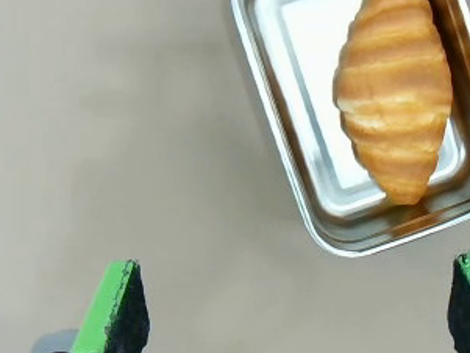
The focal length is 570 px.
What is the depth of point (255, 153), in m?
0.368
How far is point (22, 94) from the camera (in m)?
0.360
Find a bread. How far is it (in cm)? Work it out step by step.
Location: (392, 77)
Opposite edges: (338, 104), (449, 73)
Apparent size = sqrt((449 - 338)**2 + (104 - 73)**2) = 115 px
True size ~ 6.8 cm
Depth = focal length * true size / apparent size = 570 * 6.8 / 115 = 33.7 cm
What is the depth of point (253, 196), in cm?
37.1
